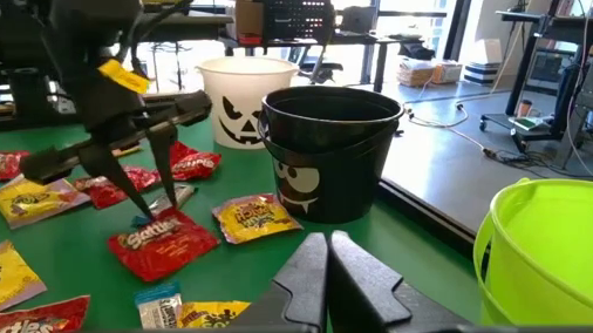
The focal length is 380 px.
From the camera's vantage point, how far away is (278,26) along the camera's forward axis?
7.448 ft

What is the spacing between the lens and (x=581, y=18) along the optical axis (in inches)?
108.72

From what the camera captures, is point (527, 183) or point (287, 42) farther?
point (287, 42)

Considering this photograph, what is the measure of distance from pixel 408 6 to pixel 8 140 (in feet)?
15.034

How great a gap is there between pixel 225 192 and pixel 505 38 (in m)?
5.738

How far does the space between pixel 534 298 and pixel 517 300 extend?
0.037 feet

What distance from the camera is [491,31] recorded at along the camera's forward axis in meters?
4.974

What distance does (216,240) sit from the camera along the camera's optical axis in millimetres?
356

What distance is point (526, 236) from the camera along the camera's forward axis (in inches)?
9.92

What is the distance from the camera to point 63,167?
1.137 feet

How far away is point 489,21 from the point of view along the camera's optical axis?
16.097 feet

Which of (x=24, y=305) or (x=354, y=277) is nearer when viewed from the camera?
(x=354, y=277)

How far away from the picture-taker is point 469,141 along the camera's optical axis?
10.842 feet

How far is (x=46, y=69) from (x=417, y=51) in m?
4.677

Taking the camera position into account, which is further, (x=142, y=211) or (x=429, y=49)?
(x=429, y=49)

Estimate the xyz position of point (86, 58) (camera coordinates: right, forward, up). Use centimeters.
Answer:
(-19.1, 34.8, 9.8)

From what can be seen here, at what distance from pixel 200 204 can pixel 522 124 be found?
349.9cm

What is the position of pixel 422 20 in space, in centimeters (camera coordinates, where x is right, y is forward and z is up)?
(149.8, 462.4, 173.2)

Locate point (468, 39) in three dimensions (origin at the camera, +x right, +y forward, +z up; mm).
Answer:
(2202, 4974, 1628)

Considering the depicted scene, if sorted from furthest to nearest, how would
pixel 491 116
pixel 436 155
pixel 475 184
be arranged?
pixel 491 116
pixel 436 155
pixel 475 184

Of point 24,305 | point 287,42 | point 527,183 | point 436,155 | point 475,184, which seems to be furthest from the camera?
point 436,155

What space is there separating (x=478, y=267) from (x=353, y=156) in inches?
6.50

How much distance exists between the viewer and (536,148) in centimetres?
319.2
